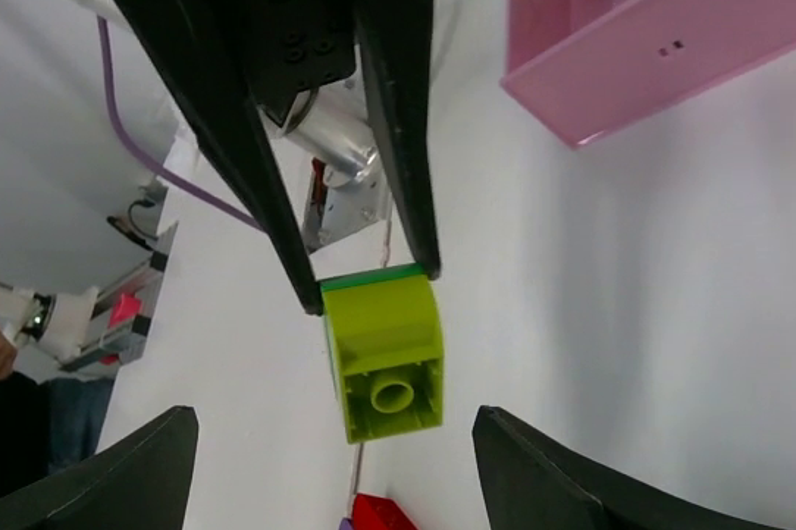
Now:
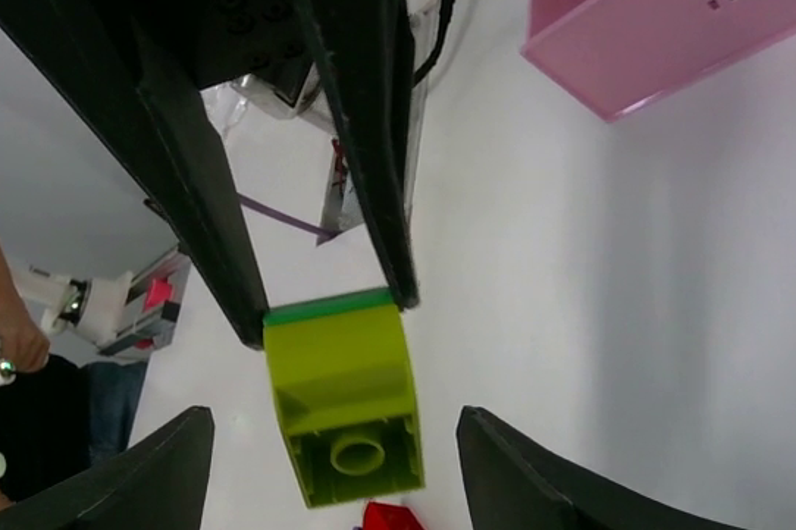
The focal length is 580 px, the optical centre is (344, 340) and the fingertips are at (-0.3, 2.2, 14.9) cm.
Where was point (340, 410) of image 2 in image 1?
[383, 356]
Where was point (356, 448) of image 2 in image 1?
[391, 389]
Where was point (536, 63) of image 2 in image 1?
[513, 95]
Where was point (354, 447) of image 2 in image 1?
[390, 387]
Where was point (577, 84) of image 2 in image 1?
[549, 114]
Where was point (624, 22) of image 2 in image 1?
[591, 63]
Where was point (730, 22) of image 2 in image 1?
[677, 67]
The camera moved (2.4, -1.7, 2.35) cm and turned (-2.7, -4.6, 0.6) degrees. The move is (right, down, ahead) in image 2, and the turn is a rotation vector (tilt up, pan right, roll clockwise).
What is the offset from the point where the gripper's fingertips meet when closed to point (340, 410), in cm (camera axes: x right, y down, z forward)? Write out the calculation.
Same point in image 1: (383, 356)
Lens distortion: small
Corrected for the turn = (383, 356) rotated by (2.7, 4.6, -0.6) degrees = (430, 328)
Parallax in x = 430 - 340 = 90 px
Pixels from centre = 430 - 344 = 86 px
Depth = (focal length * move right - pixels from centre * move ahead) / parallax = (580 * 2.4 - 86 * 2.35) / 90 = (1392 - 202.1) / 90 = 1189.9 / 90 = 13.2 cm
Right of the camera = (x - centre x) * depth / focal length = (340 - 344) * 13.2 / 580 = -0.1 cm
Down from the camera = (y - centre y) * depth / focal length = (410 - 340) * 13.2 / 580 = 1.6 cm
Offset = (right, down, depth) - fingertips = (-0.1, 1.6, 13.2) - (-0.3, 2.2, 14.9) = (0.2, -0.6, -1.7) cm
If I closed now, would that point be between the fingertips? maybe
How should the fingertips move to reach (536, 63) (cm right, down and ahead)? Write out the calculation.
Same point in image 1: (513, 95)
Lens distortion: small
Corrected for the turn = (513, 95) rotated by (2.7, 4.6, -0.6) degrees = (566, 53)
Parallax in x = 566 - 536 = 30 px
Pixels from centre = 566 - 344 = 222 px
Depth = (focal length * move right - pixels from centre * move ahead) / parallax = (580 * 2.4 - 222 * 2.35) / 30 = (1392 - 521.7) / 30 = 870.3 / 30 = 29.0 cm
Right of the camera ~ 9.7 cm
Down from the camera ~ -13.9 cm
Offset = (right, down, depth) - fingertips = (9.7, -13.9, 29.0) - (-0.3, 2.2, 14.9) = (10.0, -16.1, 14.1) cm
If I closed now, would that point be between the fingertips? no
